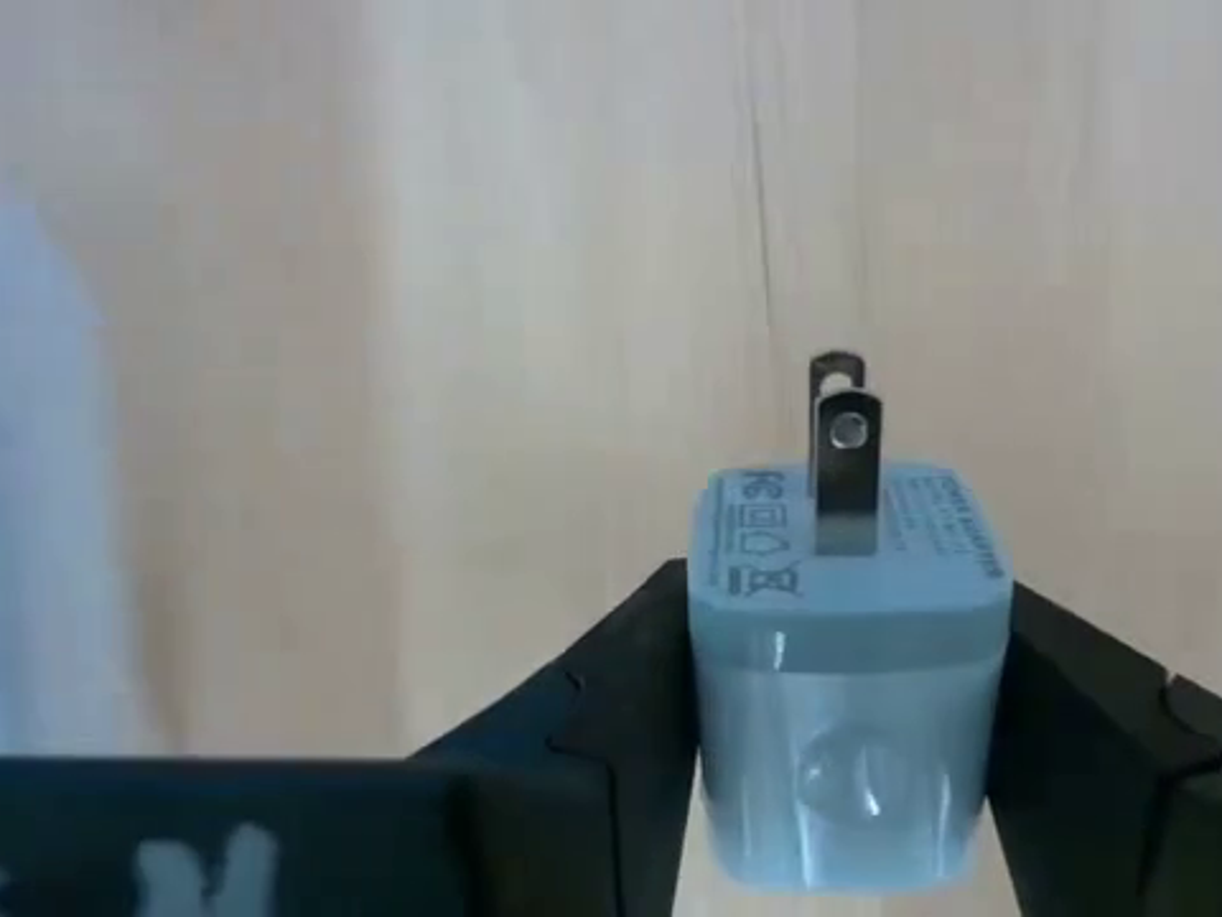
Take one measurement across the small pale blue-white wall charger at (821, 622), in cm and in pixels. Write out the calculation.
Actual size ≈ 3.1 cm
Edge pixels: (691, 622), (1009, 622)
Size in pixels = 1009 - 691 = 318 px
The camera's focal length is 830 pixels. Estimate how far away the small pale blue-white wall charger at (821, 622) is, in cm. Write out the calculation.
Distance from the camera = focal length × actual size / size in pixels = 830 × 3.1 / 318 = 8.1 cm
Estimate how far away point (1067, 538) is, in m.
0.154
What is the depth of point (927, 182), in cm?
15.0
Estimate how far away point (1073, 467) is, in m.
0.153
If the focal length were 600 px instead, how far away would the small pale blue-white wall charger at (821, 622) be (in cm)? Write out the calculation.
Distance from the camera = focal length × actual size / size in pixels = 600 × 3.1 / 318 = 5.8 cm
